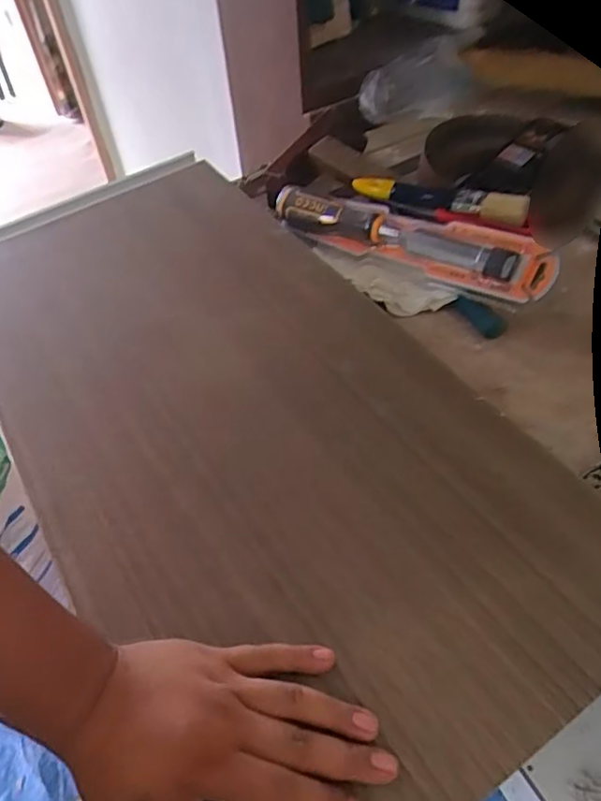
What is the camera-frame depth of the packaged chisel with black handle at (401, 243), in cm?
60.9
